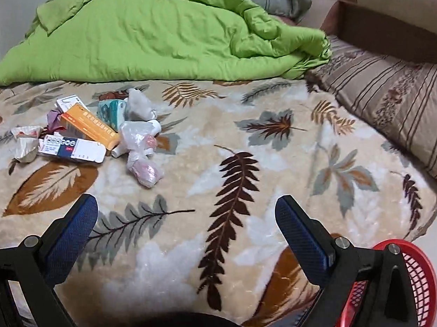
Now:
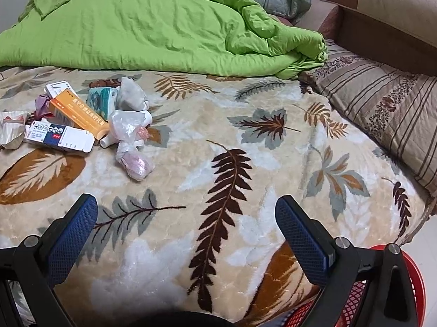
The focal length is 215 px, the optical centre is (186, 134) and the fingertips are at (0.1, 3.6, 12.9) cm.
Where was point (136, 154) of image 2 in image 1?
[145, 162]
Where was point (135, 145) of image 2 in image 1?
[145, 153]
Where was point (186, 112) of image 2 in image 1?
[194, 119]
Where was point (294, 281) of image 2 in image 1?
[303, 279]
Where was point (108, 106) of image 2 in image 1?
[118, 117]
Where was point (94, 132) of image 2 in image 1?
[106, 143]
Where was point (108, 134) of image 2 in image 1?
[119, 144]
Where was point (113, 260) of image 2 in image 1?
[126, 263]
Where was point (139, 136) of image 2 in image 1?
[148, 145]
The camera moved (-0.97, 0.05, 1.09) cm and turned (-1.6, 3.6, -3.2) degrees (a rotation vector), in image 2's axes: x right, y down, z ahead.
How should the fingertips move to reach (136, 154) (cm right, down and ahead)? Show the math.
Match in image 1: (145, 162)
Lens distortion: small
Corrected for the turn = (145, 162) rotated by (1.6, -3.6, 3.2) degrees = (130, 154)
Disparity in x = 130 - 136 = -6 px, too small to triangulate
Estimated depth ≈ 26.2 cm
Right of the camera ≈ -6.3 cm
Down from the camera ≈ 2.6 cm
Offset = (right, down, depth) - fingertips = (-6.3, 2.6, 26.2) - (0.1, 3.6, 12.9) = (-6.4, -1.0, 13.3) cm
Is that point where the fingertips would close? no
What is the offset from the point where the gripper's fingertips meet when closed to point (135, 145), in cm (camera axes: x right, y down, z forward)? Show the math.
Match in image 1: (145, 153)
Lens distortion: small
Corrected for the turn = (145, 153) rotated by (1.6, -3.6, 3.2) degrees = (130, 144)
Disparity in x = 130 - 135 = -5 px, too small to triangulate
Estimated depth ≈ 28.3 cm
Right of the camera ≈ -6.9 cm
Down from the camera ≈ 1.5 cm
Offset = (right, down, depth) - fingertips = (-6.9, 1.5, 28.3) - (0.1, 3.6, 12.9) = (-7.0, -2.1, 15.4) cm
Is that point where the fingertips would close? no
